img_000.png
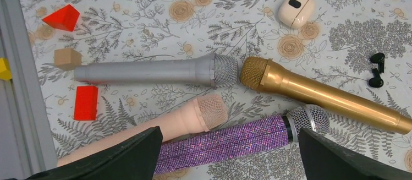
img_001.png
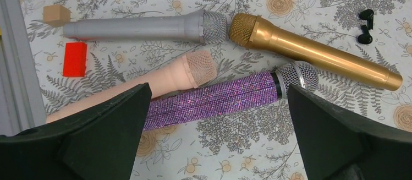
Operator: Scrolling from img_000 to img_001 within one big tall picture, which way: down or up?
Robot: down
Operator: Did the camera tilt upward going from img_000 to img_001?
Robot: no
